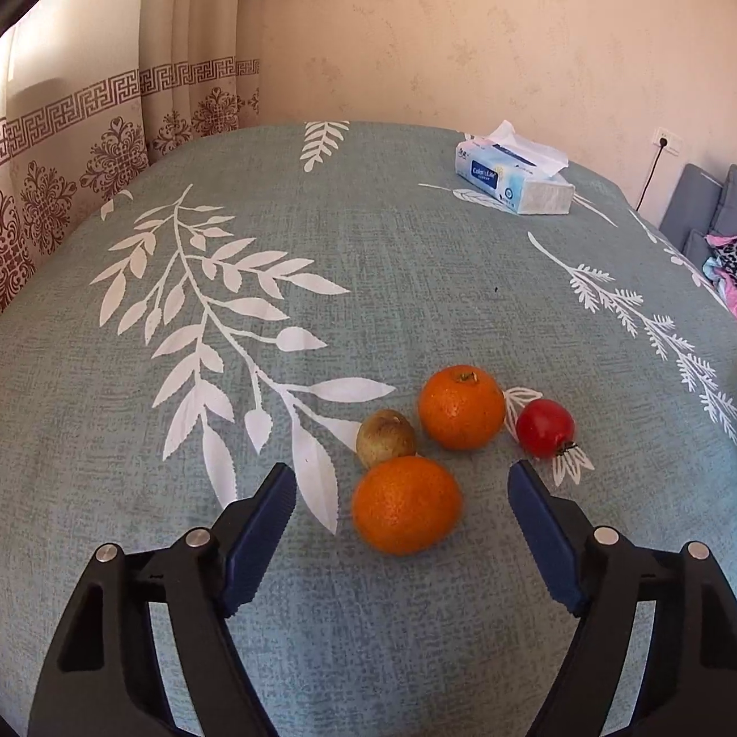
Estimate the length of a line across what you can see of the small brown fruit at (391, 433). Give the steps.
Actual size ≈ 2.5 cm
Edge pixels: (355, 445), (413, 427)
Size in pixels = √((413 - 355)² + (445 - 427)²) = 61 px
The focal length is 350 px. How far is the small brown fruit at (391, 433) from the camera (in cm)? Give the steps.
Depth = focal length × actual size / size in pixels = 350 × 2.5 / 61 = 14.3 cm
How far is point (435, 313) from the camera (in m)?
0.216
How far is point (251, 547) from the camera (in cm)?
7.3
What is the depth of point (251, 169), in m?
0.336
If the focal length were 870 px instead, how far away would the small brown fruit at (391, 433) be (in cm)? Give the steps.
Depth = focal length × actual size / size in pixels = 870 × 2.5 / 61 = 35.7 cm
